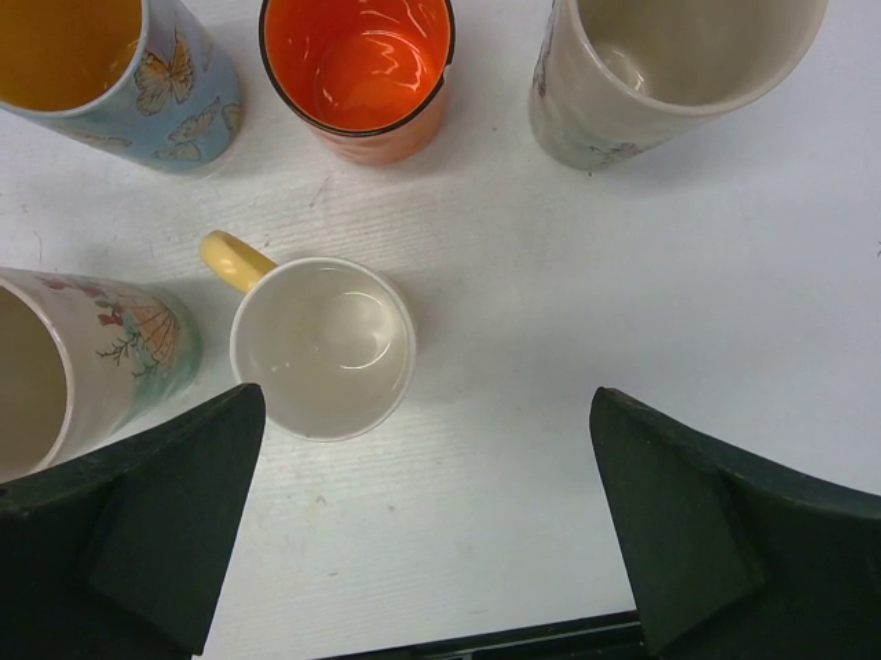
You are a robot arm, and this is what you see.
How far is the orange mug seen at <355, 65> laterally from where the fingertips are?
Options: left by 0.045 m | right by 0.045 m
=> left by 0.045 m
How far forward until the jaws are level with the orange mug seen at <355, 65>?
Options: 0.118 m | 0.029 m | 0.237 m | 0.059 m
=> 0.237 m
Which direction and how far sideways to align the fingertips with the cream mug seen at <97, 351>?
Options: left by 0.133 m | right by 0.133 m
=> left by 0.133 m
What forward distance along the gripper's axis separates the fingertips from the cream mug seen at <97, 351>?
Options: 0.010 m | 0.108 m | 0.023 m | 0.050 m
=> 0.050 m
